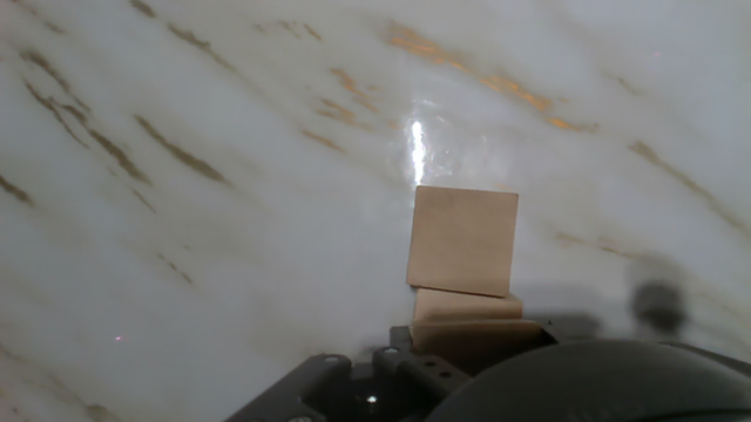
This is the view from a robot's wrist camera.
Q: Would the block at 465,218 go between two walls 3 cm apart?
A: nope
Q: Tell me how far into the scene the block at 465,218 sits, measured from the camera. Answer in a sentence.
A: I'd say 24.9 cm.
